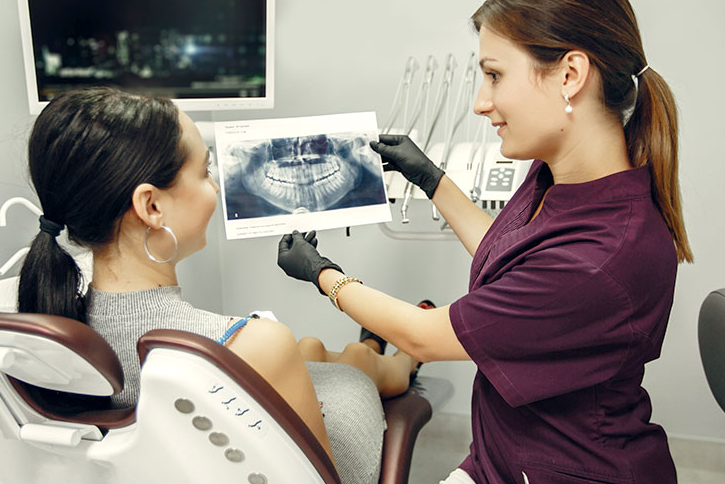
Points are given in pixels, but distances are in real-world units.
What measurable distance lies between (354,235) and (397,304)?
3.95ft

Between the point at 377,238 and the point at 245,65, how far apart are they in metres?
0.85

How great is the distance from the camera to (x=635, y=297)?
1.01 m

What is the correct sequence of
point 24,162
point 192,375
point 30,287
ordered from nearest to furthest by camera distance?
point 192,375 < point 30,287 < point 24,162

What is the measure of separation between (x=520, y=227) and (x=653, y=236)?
0.91 feet

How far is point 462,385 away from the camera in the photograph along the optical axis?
8.02 feet

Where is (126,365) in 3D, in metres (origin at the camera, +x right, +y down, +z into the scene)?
(-0.36, 0.19, 1.00)

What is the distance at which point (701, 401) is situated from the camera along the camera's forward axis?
2278mm

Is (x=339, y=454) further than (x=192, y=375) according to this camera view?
Yes

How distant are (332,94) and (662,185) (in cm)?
138

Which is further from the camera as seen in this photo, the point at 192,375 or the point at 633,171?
the point at 633,171

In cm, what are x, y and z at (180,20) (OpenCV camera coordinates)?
(-48, -59, 167)

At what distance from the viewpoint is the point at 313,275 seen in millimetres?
1361

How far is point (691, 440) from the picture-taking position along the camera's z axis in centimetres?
231

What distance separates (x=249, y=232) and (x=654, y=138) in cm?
91

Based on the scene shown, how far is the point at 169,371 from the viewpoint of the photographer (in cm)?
70

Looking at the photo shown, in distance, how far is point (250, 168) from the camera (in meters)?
1.56

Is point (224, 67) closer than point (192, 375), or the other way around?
point (192, 375)

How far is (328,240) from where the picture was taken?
2415 millimetres

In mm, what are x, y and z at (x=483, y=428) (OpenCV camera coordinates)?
(236, 362, 1264)

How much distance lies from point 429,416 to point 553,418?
486mm

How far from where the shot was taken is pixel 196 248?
1172mm

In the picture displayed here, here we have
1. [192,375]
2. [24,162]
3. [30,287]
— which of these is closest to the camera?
[192,375]
